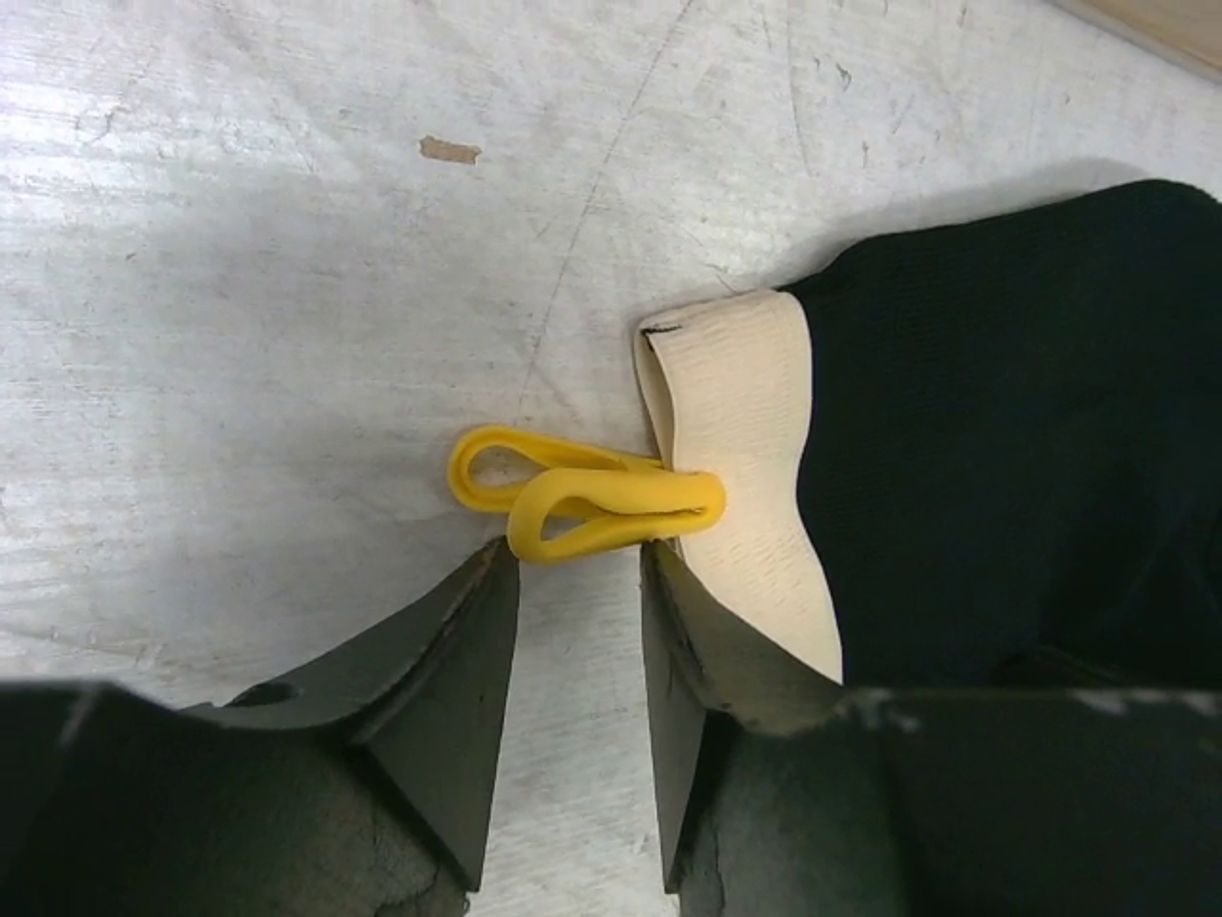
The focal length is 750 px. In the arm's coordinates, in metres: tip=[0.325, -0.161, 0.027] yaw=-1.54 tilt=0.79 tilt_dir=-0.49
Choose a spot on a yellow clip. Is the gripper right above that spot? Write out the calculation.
Yellow clip: at (631, 501)
Spot straight below the gripper: (578, 551)
Gap right in the image ≈ 0.011 m
Gap up in the image ≈ 0.010 m
Image right, in the arm's axes = (cos(yaw), sin(yaw)) = (cos(-1.54), sin(-1.54)) = (0.031, -1.000)
Image up, in the arm's axes = (-sin(yaw), cos(yaw)) = (1.000, 0.031)
Move = gap right × image right + gap up × image up = 0.011 × (0.031, -1.000) + 0.010 × (1.000, 0.031) = (0.010, -0.011) m
Goal = tip + move = (0.325, -0.161) + (0.010, -0.011) = (0.335, -0.172) m
Distance to move = √(0.010² + (-0.011)²) = 0.015 m
Lined up (within 0.02 m)? 0.015 < 0.02, so yes
